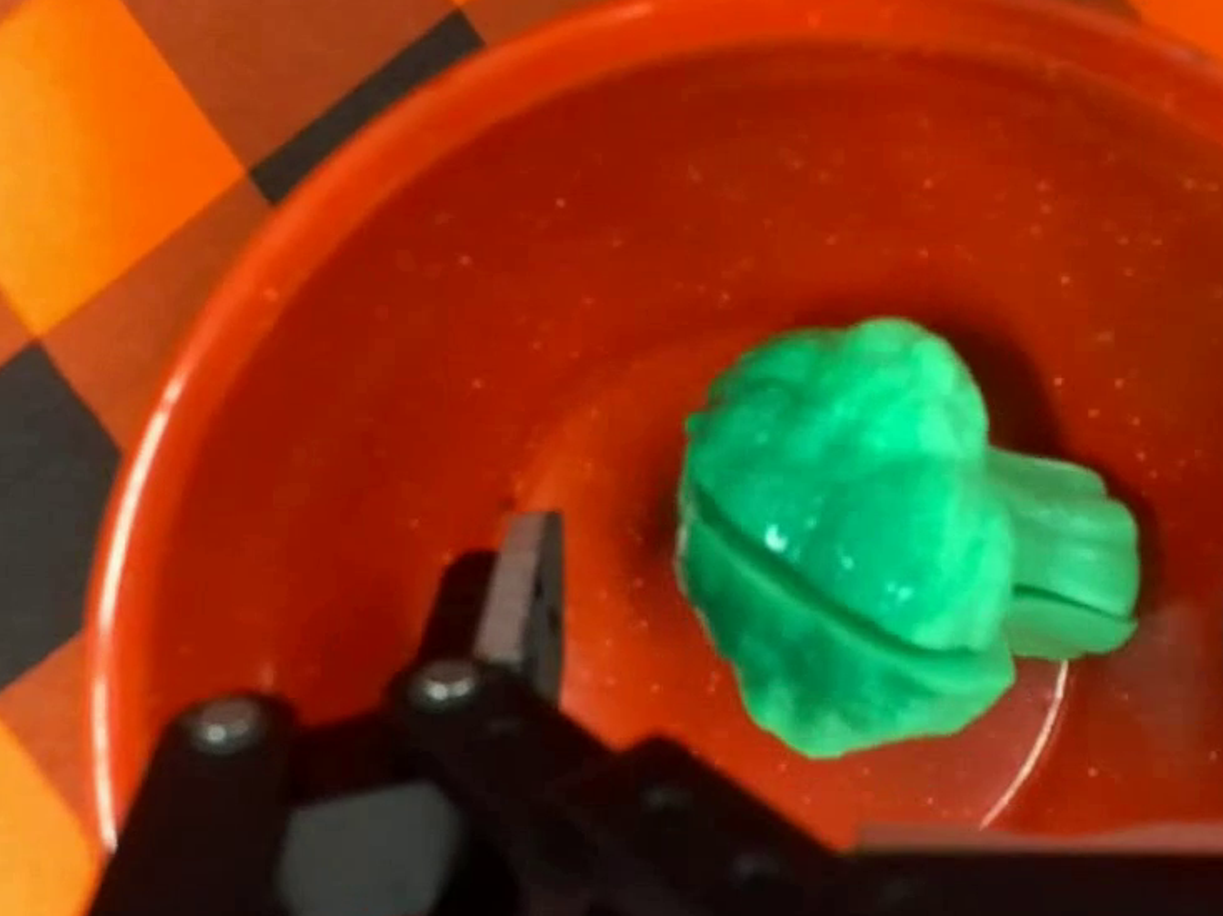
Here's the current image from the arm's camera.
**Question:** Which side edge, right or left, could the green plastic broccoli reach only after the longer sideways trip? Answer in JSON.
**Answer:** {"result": "left"}

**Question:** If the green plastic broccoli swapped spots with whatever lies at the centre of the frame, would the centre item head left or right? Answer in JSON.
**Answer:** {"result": "right"}

